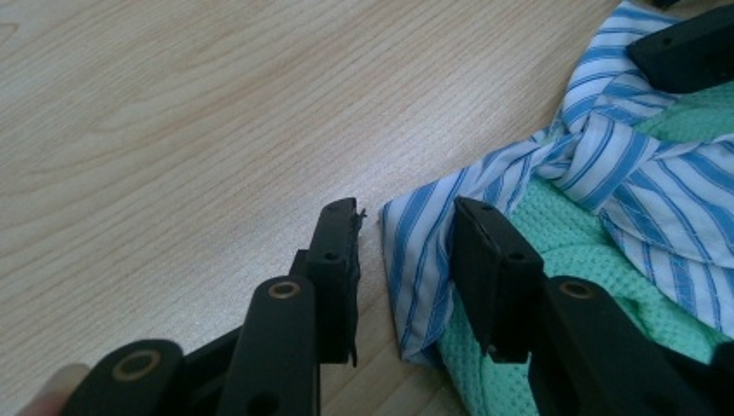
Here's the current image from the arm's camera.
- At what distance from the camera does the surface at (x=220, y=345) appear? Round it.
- around 0.06 m
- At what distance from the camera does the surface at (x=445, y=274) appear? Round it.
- around 0.09 m
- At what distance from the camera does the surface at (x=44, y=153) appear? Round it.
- around 0.12 m
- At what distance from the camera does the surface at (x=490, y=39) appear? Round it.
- around 0.14 m
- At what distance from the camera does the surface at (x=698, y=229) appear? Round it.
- around 0.10 m
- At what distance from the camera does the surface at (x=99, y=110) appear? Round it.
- around 0.12 m
